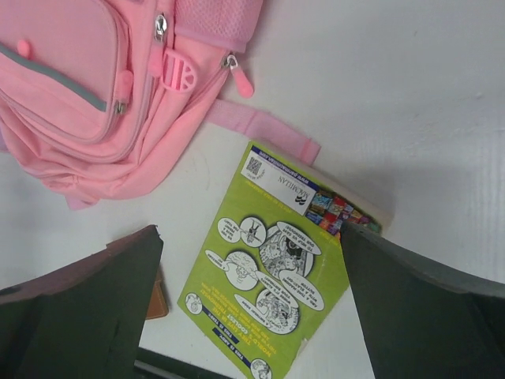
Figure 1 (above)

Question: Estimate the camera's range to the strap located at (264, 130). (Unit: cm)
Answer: approx. 28.0 cm

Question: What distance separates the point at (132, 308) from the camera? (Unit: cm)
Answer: approx. 11.4 cm

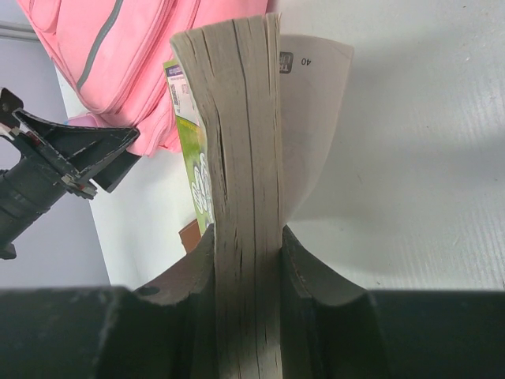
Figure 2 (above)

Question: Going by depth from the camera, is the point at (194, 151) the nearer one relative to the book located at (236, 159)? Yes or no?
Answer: no

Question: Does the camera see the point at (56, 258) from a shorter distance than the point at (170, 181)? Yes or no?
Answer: no

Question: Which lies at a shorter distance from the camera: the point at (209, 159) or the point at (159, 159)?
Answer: the point at (209, 159)

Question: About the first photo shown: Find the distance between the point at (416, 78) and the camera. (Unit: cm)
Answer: approx. 21.7 cm

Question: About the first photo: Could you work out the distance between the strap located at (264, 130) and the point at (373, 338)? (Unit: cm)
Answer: approx. 20.3 cm

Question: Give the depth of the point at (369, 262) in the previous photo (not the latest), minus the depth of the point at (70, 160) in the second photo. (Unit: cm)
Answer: -20.8 cm

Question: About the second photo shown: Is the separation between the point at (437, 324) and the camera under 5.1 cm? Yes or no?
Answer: yes

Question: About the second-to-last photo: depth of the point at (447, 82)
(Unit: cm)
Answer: approx. 20.8 cm

